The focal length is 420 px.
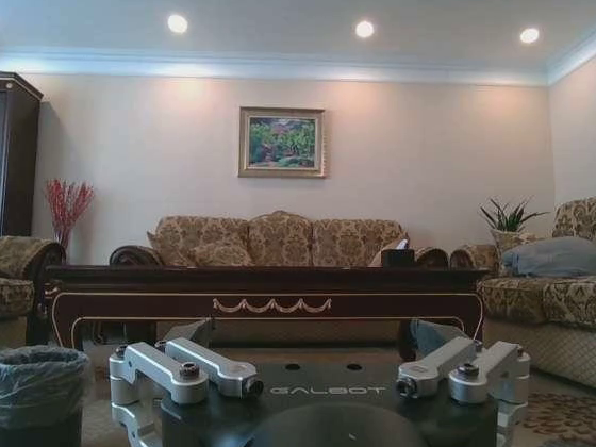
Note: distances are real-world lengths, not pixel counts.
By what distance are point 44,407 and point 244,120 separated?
10.042 ft

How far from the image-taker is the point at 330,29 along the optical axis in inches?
132.05

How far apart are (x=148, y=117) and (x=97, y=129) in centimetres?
44.9

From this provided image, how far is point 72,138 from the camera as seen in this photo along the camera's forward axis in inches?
140.06

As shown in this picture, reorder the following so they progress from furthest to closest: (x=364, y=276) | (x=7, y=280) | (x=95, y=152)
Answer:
(x=95, y=152) → (x=7, y=280) → (x=364, y=276)

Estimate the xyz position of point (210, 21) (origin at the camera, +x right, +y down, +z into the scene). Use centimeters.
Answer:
(-68.7, -157.9, 325.3)

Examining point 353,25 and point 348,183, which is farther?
point 348,183

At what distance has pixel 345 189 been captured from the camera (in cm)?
366.6

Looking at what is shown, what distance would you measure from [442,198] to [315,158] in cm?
118.4

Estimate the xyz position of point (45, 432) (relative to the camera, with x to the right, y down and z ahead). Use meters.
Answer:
(-0.571, 0.473, 0.912)

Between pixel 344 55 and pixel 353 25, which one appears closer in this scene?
pixel 353 25

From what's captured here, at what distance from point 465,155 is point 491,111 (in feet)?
1.683

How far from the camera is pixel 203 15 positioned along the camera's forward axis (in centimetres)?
317.6

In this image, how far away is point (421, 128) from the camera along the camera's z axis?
3.791m

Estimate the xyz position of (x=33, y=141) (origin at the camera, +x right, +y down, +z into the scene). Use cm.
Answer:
(-222.4, -69.5, 344.8)

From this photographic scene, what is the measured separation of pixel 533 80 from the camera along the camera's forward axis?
12.911 ft

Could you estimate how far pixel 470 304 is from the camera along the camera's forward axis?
1588mm

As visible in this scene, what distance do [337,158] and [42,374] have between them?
3.078m

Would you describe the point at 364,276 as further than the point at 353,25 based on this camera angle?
No

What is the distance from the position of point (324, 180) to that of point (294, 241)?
691 millimetres

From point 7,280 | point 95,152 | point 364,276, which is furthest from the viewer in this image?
point 95,152

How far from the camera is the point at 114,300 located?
1495 mm

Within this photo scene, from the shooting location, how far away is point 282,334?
8.614 ft
